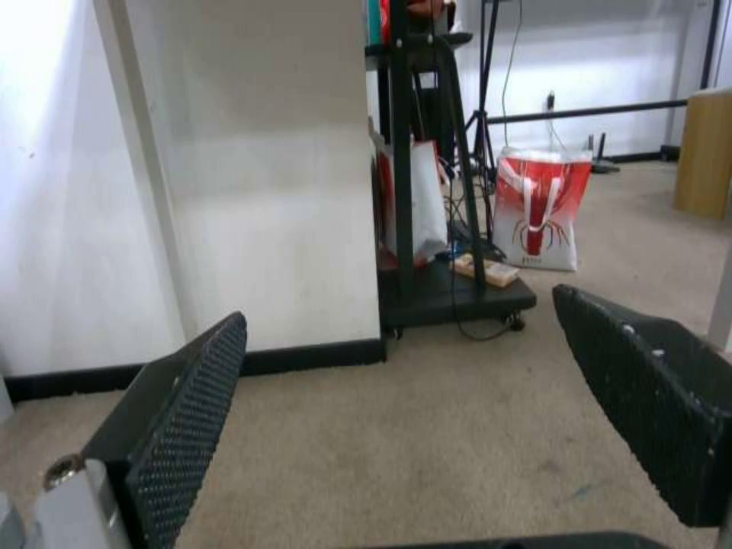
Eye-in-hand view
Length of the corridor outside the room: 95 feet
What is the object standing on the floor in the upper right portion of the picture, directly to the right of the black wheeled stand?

A red and white bag

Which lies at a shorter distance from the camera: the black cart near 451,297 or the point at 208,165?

the point at 208,165

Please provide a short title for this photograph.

Gripper View of an Indoor Room

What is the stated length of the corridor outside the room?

95 feet

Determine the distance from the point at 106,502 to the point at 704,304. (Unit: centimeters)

around 141.9 cm

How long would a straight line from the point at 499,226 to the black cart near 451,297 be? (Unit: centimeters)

around 47.1 cm

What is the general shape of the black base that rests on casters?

Flat and rectangular

